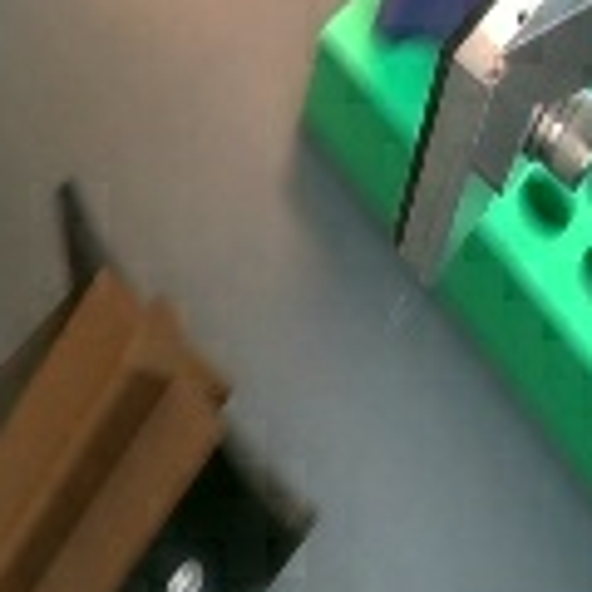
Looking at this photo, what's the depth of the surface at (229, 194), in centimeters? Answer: 35.5 cm.
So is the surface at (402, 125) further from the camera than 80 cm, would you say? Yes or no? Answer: No.
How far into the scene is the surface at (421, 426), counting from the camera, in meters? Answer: 0.339 m.
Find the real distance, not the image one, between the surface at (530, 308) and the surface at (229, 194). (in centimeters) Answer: 13.4 cm.
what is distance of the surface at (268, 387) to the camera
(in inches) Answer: 13.0 in.
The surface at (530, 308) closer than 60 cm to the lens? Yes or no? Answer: Yes.
